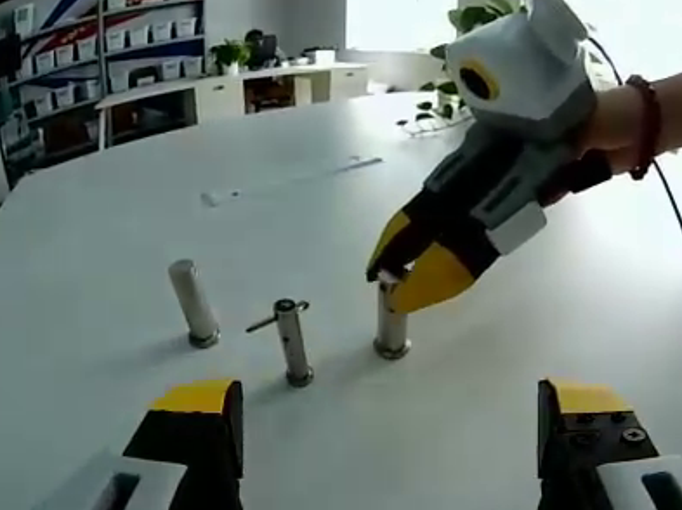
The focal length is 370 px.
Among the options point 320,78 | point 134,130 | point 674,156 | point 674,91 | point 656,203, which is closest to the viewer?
point 674,91

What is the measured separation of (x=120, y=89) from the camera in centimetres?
385.2

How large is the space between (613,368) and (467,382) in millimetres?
116

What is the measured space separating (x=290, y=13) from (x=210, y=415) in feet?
19.504

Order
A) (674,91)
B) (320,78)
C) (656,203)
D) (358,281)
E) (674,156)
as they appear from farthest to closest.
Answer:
(320,78) > (674,156) > (656,203) > (358,281) > (674,91)

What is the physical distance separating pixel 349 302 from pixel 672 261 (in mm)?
383

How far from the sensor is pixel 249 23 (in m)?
4.416

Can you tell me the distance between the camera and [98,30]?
3282mm

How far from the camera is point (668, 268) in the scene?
0.961ft

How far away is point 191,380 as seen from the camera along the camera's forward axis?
0.230 metres

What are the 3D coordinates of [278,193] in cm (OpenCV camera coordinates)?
(-8.7, -8.4, 49.7)

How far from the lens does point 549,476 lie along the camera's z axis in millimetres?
69

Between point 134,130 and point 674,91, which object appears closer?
point 674,91

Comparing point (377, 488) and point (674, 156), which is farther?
point (674, 156)

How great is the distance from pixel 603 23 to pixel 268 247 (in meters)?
2.553

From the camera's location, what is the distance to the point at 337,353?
253mm

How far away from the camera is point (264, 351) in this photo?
25.5cm

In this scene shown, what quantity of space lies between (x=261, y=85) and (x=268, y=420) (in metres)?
3.709

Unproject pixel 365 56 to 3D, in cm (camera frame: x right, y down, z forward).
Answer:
(23.5, -225.8, 374.6)

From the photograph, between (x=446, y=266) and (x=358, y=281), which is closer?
(x=446, y=266)

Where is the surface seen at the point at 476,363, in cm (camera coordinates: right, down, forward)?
(9.1, 7.6, 23.3)

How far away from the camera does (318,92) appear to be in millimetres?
3237
